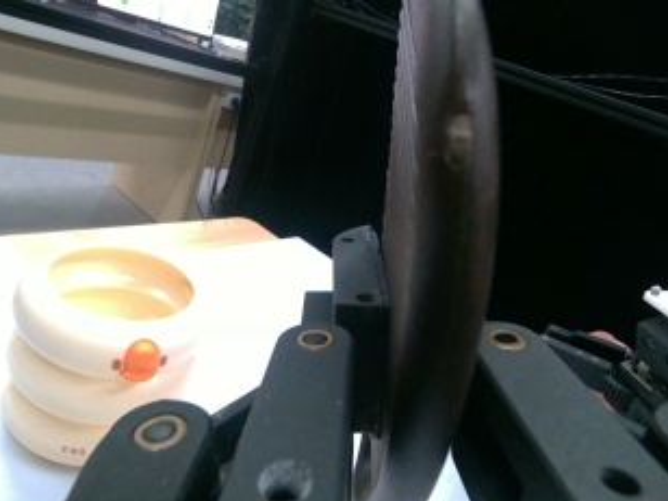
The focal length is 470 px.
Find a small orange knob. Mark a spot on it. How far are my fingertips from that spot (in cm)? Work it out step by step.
Where the fingertips would meet: at (376, 286), depth ≈ 11.2 cm
Small orange knob: at (139, 356), depth ≈ 22.8 cm
Ahead = object depth − fingertip depth = 22.8 − 11.2 = 11.6 cm
Right of the fingertips ≈ -10.4 cm
Down from the fingertips ≈ 4.1 cm
Straight-line distance = √(ahead² + right² + down²) = √(11.6² + (-10.4)² + 4.1²) = 16.1 cm
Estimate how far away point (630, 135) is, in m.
1.005
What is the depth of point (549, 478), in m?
0.051
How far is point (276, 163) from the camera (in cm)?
155.6
